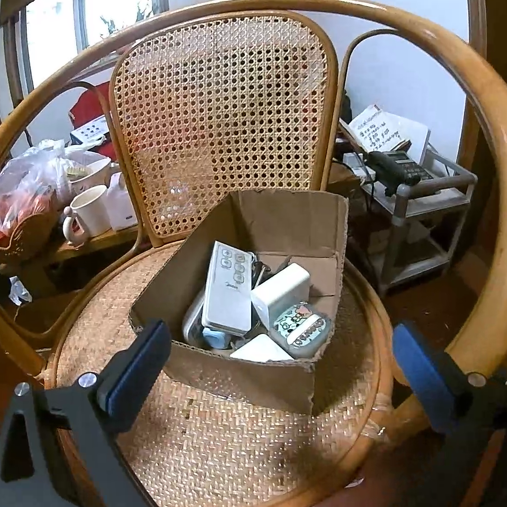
Estimate the real-world distance between the white charger block at x=289, y=287 and the white mug at x=88, y=209. I need it in centimetres. No need to be exact.
48 cm
Before the grasp: does the white charger block at x=289, y=287 fit within a 8.3 cm grip aperture? Yes or no?
Yes
What's the end-to-end length of the white charger block at x=289, y=287? I need it in centimetres. No need to be exact.
7 cm
How far away does the white mug at x=88, y=209 sit from the point where this was shot? I need it in centimetres. No need to be exact.
47 cm
The cardboard box or the long white remote: which one is nearer the camera?
The long white remote
